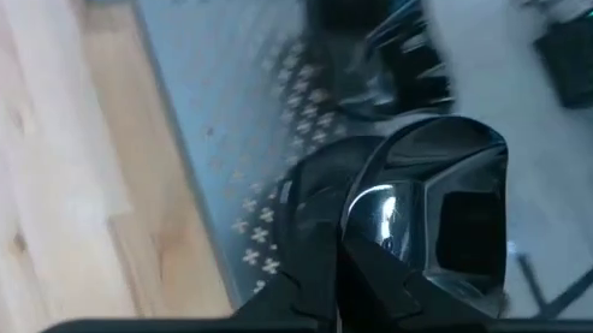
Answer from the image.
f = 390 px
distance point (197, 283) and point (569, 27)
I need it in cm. 243.4 centimeters
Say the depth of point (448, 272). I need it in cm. 13.3 centimeters
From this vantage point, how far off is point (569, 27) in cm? 202.3 centimeters
